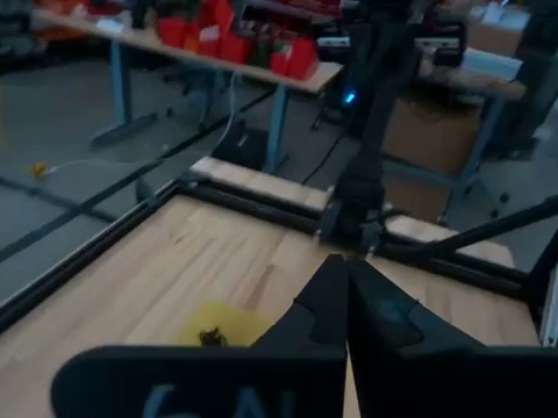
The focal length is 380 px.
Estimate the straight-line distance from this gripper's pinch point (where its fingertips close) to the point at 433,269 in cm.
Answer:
66.7

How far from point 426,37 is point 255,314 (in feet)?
1.414

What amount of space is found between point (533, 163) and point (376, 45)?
438.5cm

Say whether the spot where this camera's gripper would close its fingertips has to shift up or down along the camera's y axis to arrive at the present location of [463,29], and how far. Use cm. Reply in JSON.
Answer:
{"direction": "up", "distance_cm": 21.3}

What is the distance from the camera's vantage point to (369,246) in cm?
71.5

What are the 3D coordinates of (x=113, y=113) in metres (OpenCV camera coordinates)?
(-1.404, -0.817, 3.347)

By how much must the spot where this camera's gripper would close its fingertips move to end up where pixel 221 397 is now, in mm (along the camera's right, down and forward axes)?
(-26, -2, -72)

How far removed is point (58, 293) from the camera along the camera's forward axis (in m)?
0.557

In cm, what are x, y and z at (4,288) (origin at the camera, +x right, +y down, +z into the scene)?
(-112.8, 32.9, 164.6)

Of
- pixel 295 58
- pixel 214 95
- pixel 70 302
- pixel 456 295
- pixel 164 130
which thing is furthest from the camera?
pixel 214 95

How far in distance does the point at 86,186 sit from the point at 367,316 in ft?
8.434

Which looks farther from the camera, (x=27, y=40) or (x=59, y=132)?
(x=27, y=40)

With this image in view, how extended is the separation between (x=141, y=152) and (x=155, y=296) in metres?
2.452

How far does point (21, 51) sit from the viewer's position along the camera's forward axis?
3.805 m

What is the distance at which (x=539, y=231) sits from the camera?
2.624 m

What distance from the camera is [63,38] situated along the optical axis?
4.221 m

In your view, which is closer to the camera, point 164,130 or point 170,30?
point 170,30

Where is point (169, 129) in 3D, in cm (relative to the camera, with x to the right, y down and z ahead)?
(-90.8, -66.3, 323.9)

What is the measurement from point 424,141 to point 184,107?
237.1 centimetres

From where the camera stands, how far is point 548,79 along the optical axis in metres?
2.492

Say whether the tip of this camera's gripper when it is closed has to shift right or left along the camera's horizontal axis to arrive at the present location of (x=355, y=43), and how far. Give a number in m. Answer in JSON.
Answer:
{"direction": "right", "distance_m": 0.067}

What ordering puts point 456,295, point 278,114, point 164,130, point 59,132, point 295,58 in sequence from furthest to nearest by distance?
1. point 164,130
2. point 59,132
3. point 278,114
4. point 295,58
5. point 456,295

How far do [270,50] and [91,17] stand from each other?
4.085 feet

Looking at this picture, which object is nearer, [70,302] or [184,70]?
[70,302]

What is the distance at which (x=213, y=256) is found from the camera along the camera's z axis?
2.183 feet

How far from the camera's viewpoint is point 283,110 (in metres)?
2.550

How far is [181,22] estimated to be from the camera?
2263mm
